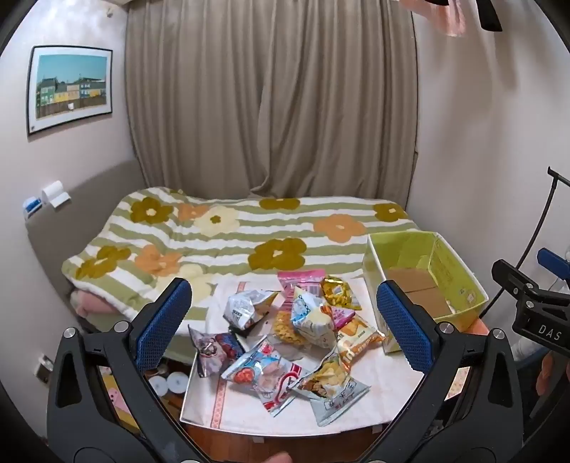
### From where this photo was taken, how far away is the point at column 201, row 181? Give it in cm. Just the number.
166.3

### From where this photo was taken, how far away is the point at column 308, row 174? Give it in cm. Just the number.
164.9

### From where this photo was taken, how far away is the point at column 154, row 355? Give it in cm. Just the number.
7.0

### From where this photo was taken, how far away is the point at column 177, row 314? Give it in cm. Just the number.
9.7

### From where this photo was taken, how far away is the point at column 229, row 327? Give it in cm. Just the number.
46.4

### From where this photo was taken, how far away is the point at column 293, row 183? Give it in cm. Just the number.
164.7

